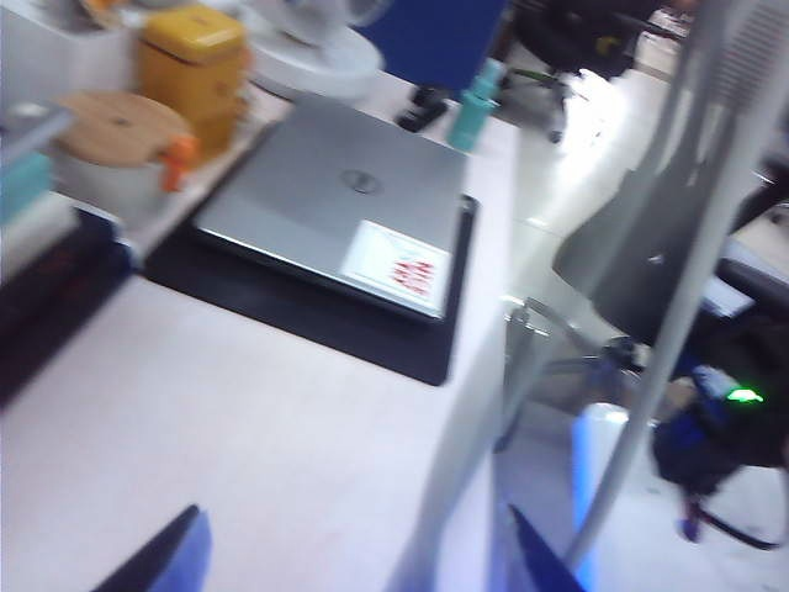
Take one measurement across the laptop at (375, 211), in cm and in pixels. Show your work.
Physical size ≈ 22.8 cm
Opposite edges: (244, 160), (455, 242)
Size in the image = √((455 − 244)² + (242 − 160)²) = 226 px
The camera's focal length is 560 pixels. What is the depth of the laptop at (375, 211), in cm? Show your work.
Distance = focal length × physical size ÷ size in the image = 560 × 22.8 ÷ 226 = 56.5 cm
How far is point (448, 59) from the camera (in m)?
2.438
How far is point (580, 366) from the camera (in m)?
1.503
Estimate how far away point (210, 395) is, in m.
0.390
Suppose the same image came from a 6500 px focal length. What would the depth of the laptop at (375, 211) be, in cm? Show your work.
Distance = focal length × physical size ÷ size in the image = 6500 × 22.8 ÷ 226 = 655.8 cm
